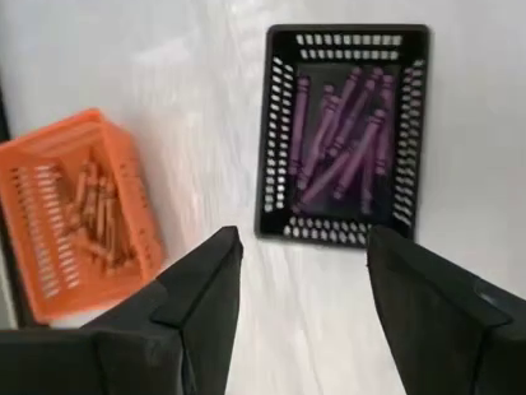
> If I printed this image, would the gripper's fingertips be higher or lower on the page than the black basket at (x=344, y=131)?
Lower
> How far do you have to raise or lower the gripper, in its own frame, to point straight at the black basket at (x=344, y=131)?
1.0in down
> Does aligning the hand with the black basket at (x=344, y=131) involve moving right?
Yep
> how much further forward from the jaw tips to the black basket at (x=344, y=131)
9.0in
